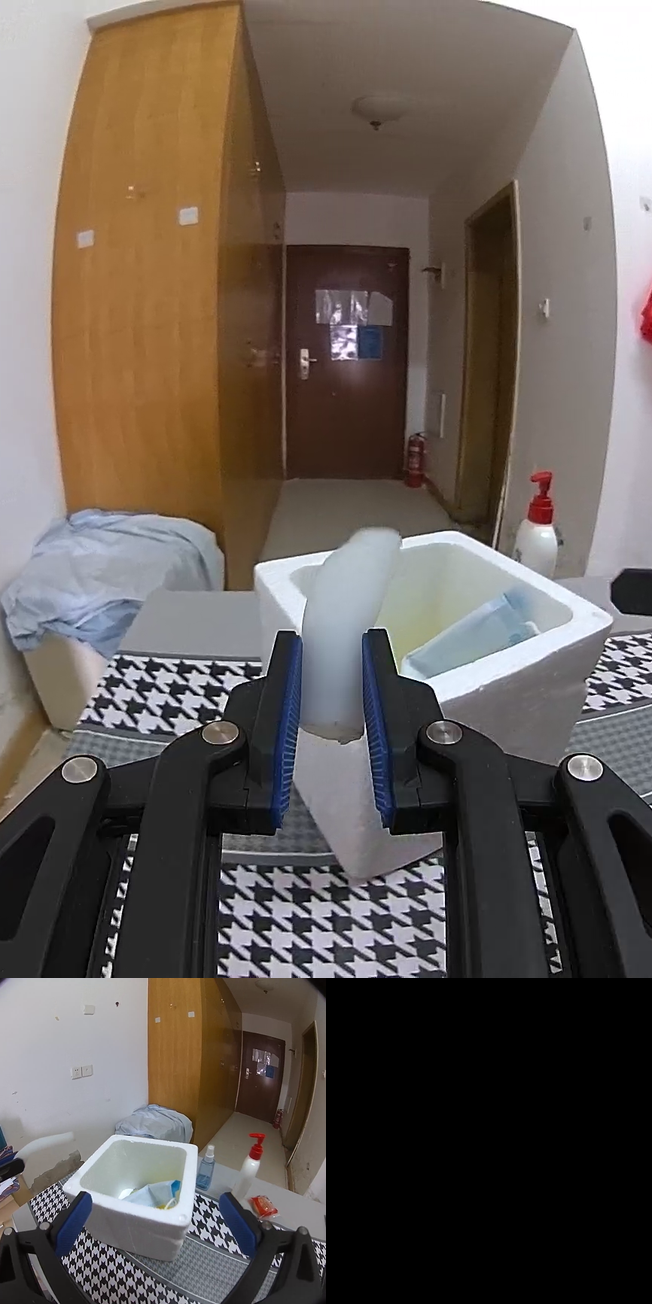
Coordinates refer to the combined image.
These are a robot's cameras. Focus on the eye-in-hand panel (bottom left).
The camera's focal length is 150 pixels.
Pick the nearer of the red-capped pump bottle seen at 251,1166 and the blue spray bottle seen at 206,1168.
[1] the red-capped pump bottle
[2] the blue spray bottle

[1]

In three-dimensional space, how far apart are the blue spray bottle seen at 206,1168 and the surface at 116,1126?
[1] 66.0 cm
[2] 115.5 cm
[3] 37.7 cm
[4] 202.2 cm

[2]

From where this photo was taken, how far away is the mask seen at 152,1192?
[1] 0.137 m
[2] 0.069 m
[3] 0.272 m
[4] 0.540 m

[3]

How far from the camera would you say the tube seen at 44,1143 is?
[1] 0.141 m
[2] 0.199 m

[1]

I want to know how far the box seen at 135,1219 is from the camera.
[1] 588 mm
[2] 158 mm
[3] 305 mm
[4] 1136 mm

[2]

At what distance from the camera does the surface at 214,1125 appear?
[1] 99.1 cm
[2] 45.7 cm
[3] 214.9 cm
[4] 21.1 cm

[3]

